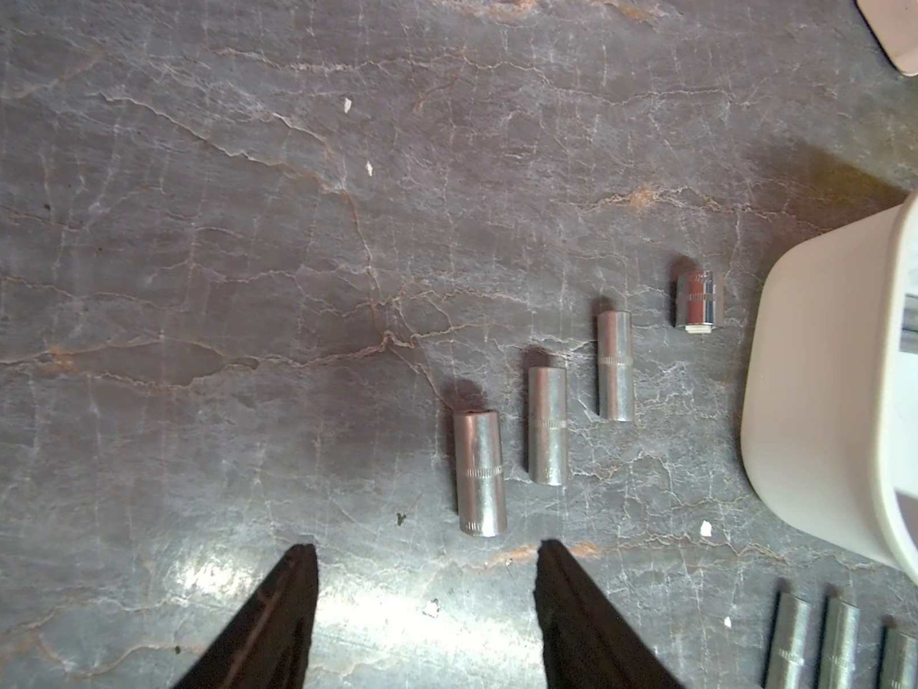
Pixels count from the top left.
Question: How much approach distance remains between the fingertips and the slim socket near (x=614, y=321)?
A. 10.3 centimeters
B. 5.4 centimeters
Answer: A. 10.3 centimeters

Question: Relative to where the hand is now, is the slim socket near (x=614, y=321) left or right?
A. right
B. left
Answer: A. right

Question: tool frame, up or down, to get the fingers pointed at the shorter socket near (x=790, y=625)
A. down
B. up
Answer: A. down

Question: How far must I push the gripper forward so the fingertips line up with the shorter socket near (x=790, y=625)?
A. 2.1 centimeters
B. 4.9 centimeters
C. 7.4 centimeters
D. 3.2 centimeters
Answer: B. 4.9 centimeters

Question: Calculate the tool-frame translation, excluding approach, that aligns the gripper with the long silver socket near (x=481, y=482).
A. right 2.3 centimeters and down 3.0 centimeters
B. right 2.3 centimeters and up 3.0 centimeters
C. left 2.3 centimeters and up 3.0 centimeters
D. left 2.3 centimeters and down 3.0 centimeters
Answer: A. right 2.3 centimeters and down 3.0 centimeters

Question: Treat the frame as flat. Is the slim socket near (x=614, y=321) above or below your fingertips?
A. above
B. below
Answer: A. above

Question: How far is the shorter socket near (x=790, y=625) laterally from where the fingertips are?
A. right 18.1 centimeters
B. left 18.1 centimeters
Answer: A. right 18.1 centimeters

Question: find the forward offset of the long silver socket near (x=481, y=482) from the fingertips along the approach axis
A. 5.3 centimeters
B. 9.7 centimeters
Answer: A. 5.3 centimeters

